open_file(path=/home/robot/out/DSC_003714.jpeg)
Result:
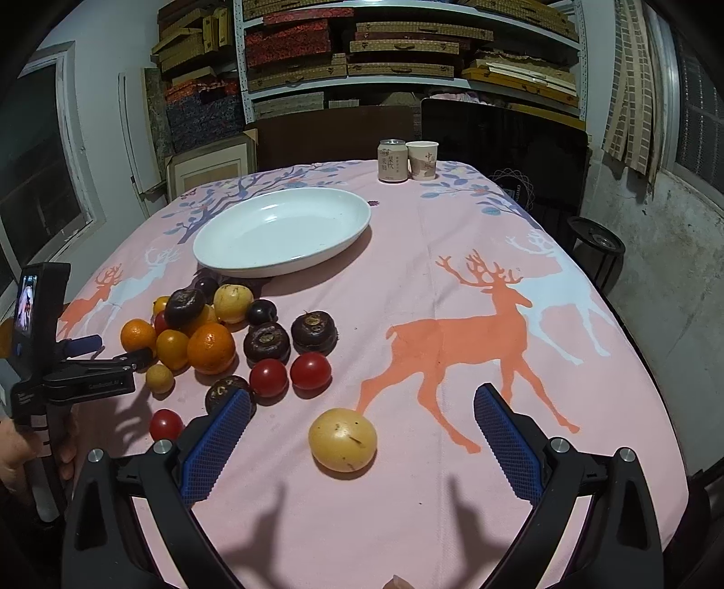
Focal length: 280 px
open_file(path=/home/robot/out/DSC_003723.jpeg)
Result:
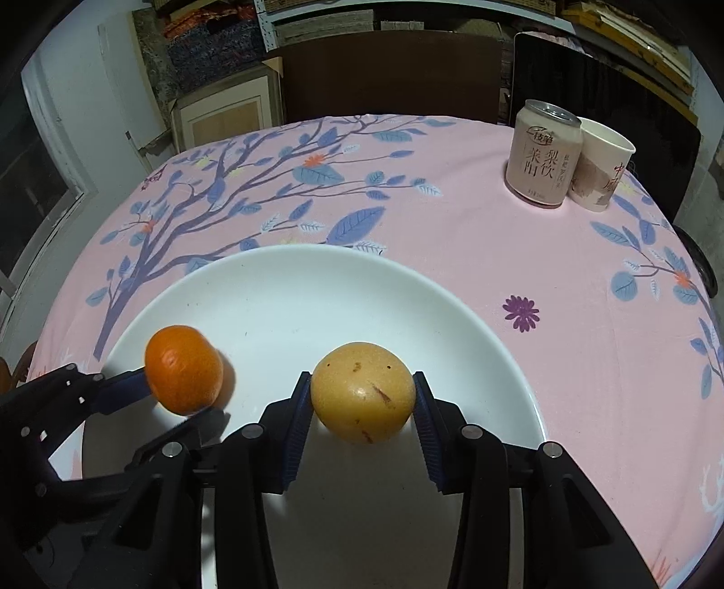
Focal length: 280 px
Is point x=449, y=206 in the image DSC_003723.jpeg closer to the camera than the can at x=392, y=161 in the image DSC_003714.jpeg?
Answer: yes
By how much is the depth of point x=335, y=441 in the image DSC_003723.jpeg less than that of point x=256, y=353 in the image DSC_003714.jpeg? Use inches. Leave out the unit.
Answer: 3.6
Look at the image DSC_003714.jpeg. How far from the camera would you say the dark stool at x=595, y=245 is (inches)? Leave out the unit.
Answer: 37.1
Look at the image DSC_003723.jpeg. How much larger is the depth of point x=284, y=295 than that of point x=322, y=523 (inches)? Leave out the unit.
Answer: 2.3
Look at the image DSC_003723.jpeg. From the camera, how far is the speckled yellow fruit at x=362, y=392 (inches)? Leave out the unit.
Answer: 3.8
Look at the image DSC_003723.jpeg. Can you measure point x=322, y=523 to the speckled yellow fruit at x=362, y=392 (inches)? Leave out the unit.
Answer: 2.9
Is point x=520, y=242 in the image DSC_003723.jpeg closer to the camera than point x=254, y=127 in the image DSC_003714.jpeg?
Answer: yes
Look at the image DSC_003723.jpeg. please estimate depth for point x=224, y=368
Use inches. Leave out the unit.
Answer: 5.9
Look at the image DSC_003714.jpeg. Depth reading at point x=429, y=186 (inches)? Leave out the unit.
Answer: 20.9
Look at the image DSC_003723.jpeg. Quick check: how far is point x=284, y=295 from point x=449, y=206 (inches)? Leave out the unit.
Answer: 6.0
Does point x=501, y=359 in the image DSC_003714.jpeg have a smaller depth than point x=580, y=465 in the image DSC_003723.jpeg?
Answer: no
